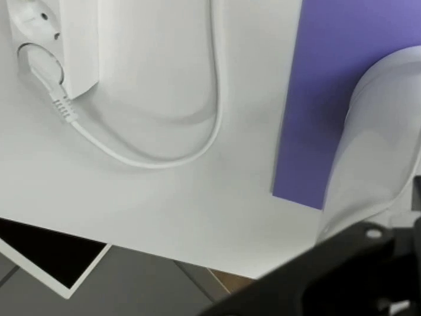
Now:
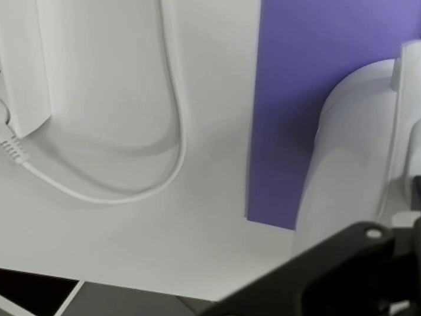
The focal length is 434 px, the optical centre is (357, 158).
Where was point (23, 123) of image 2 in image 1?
[74, 85]
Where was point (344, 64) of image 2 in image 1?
[379, 48]
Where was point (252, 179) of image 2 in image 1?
[281, 155]
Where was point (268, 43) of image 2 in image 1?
[308, 23]
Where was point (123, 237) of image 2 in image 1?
[154, 204]
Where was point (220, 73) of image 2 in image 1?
[261, 50]
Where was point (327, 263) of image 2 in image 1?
on the gripper
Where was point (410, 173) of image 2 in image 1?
out of view
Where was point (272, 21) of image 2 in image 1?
[315, 2]
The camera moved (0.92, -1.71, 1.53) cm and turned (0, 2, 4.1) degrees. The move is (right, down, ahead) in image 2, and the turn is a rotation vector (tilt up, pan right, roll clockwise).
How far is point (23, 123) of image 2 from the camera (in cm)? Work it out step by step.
Same point in image 1: (74, 85)
Lens distortion: small
Without the rotation = (74, 85) rotated by (0, -2, -4.1) degrees = (47, 105)
Shift in x = 47 - 23 = 24 px
Pixels from centre = 47 - 357 = -310 px
Depth = (focal length × move right - pixels from centre × move ahead) / shift = (434 × 0.92 - (-310) × 1.53) / 24 = (399.28 - (-474.3)) / 24 = 873.58 / 24 = 36.4 cm
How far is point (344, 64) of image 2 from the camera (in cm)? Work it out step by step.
Same point in image 1: (379, 48)
Lens distortion: small
Without the rotation = (379, 48) rotated by (0, -2, -4.1) degrees = (356, 47)
Shift in y = 47 - 64 = -17 px
Pixels from centre = 47 - 158 = -111 px
Depth = (focal length × move down - pixels from centre × move ahead) / shift = (434 × (-1.71) - (-111) × 1.53) / (-17) = (-742.14 - (-169.83)) / (-17) = -572.31 / (-17) = 33.7 cm
